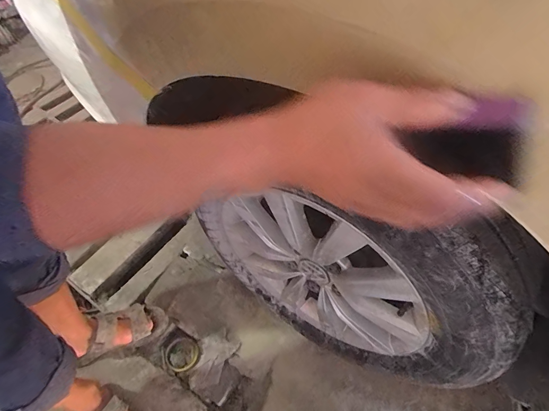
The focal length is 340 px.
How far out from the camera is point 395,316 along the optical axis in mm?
540

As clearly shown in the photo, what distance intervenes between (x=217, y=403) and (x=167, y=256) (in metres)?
0.47

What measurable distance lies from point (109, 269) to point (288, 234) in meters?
0.80

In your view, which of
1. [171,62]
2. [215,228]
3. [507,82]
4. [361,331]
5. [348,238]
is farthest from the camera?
[215,228]

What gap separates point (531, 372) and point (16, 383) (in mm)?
824

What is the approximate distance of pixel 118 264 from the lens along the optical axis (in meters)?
1.12

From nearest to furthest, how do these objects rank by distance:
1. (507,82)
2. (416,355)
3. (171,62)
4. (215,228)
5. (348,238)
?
(507,82), (171,62), (348,238), (416,355), (215,228)

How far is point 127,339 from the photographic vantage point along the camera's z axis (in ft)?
2.84

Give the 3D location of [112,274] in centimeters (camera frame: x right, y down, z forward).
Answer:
(-52.3, 22.3, 108.7)

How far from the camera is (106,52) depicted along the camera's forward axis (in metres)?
0.47

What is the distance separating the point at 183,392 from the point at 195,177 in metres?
0.81

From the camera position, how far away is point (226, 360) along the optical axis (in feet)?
2.84

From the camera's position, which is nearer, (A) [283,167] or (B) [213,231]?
(A) [283,167]

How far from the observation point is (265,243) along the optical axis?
622 mm

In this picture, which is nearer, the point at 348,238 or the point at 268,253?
the point at 348,238

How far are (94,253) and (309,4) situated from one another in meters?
1.11

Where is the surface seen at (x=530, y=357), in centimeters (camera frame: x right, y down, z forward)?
(40.4, 24.0, 53.3)

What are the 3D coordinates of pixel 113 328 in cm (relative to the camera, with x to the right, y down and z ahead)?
(-41.2, 31.5, 86.5)

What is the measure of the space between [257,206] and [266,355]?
1.528 ft

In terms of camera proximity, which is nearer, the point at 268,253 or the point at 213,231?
the point at 268,253

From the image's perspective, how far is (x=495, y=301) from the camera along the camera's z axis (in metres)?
0.38

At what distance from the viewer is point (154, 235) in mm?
1204

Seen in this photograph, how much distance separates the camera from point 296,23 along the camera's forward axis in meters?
0.25
